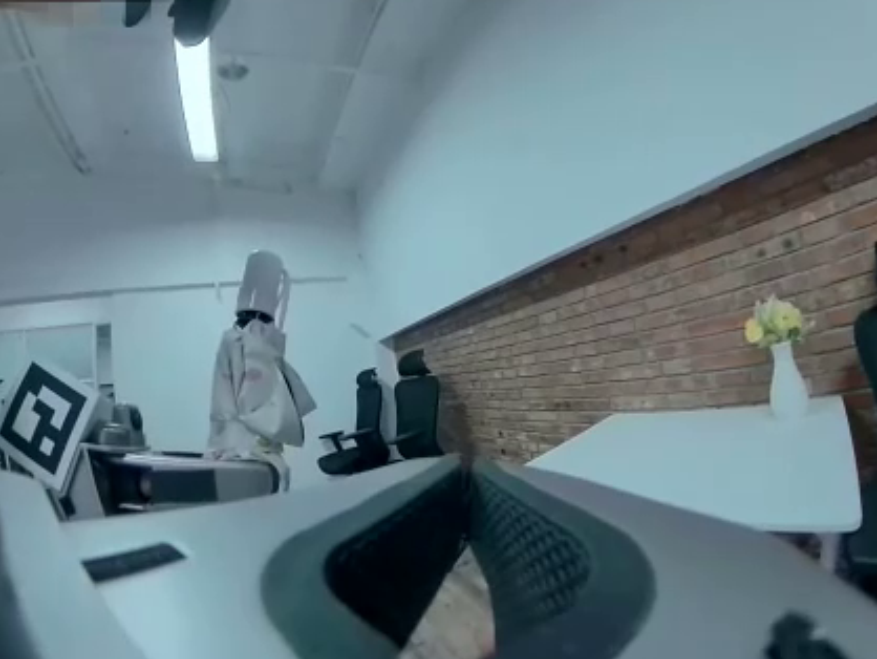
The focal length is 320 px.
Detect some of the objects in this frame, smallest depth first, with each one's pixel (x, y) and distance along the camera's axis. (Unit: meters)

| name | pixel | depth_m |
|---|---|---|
| black office chair | [416, 391] | 2.126 |
| black office chair | [366, 448] | 2.504 |

